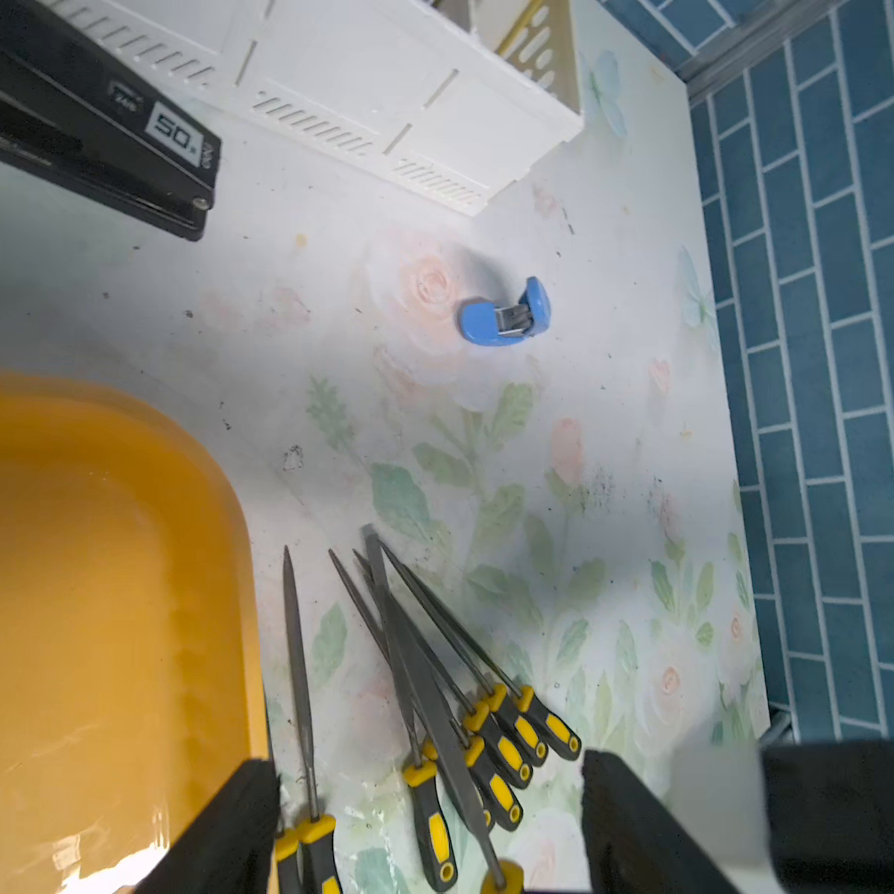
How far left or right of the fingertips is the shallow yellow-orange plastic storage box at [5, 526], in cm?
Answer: 14.8cm to the left
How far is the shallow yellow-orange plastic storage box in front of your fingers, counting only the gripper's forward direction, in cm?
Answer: ~8.7cm
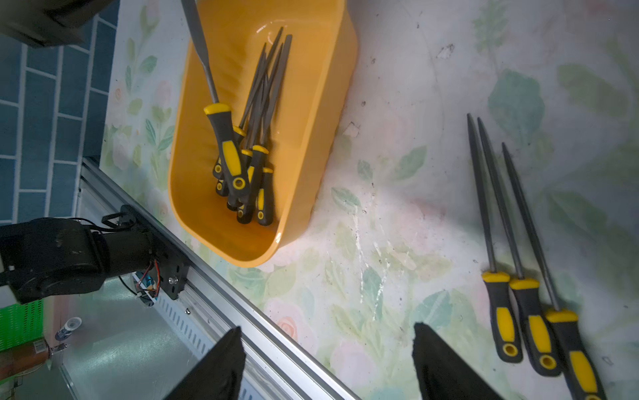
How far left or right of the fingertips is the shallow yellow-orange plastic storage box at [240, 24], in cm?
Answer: 8.5cm to the left
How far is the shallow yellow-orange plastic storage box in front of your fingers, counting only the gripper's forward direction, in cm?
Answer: ~22.4cm
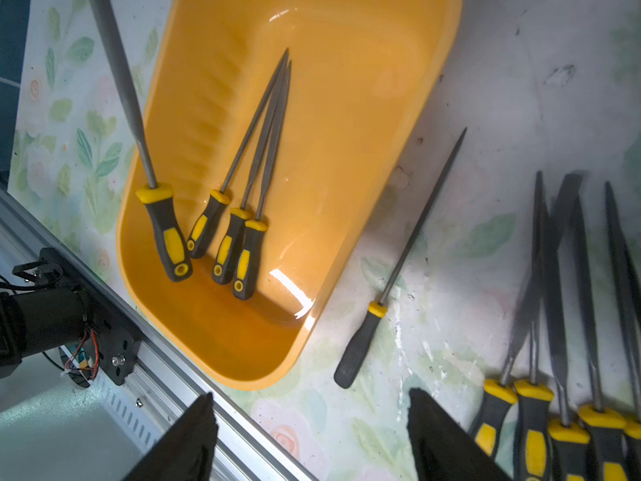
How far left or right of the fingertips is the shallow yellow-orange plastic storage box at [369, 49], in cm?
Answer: 4.4cm to the right
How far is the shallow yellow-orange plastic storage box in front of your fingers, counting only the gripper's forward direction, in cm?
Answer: ~15.6cm
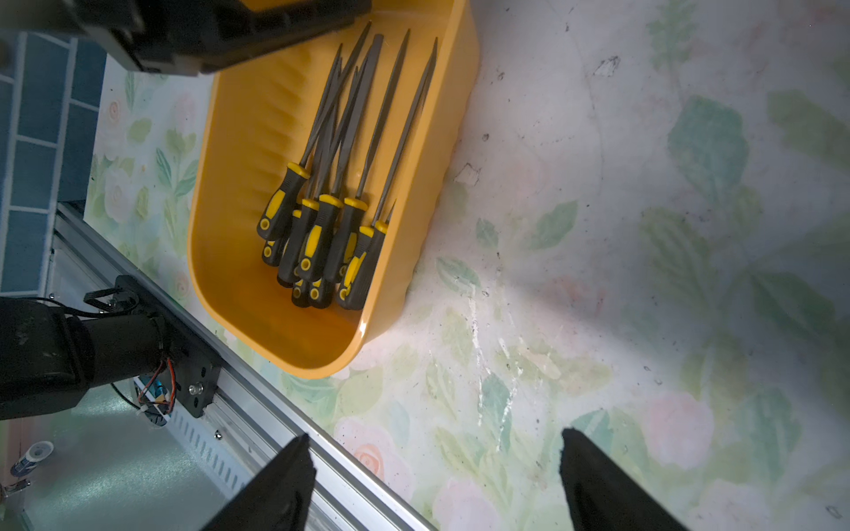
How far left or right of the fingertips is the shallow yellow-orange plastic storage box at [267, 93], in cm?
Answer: 11.6cm to the left
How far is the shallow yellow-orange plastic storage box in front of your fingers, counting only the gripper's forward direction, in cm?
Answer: ~18.2cm
